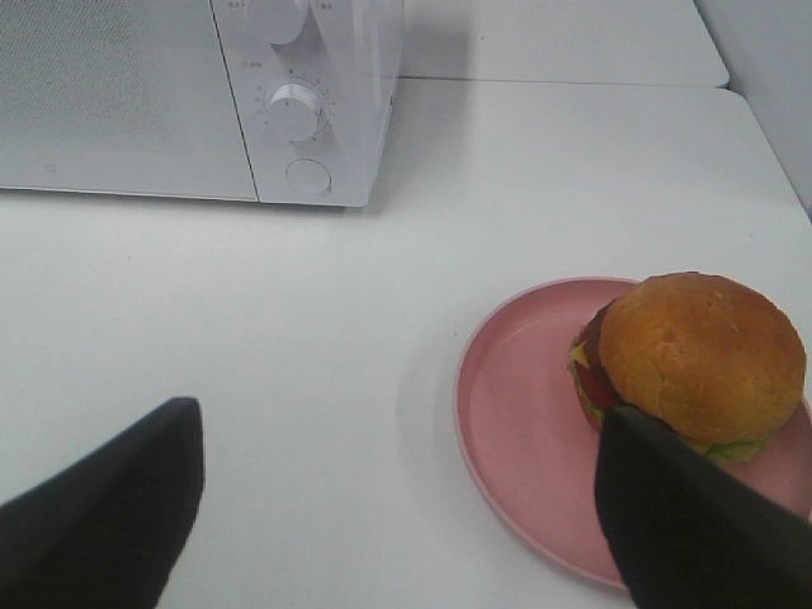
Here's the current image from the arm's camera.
(1) How far away from the viewer does the round pink plate at (x=520, y=395) sit (m)?
Solution: 0.400 m or so.
(2) can u tell if the round pink plate at (x=520, y=395) is left or right of gripper
Solution: I'm going with right.
(3) Determine if the end effector, advanced 0.07 m along its pointing direction, would still be short of the burger at (x=698, y=349). Yes or no?
Solution: Yes
(4) Looking at the image, is the burger at (x=698, y=349) situated on the gripper's left or right?
Solution: Right, as far as I can tell.
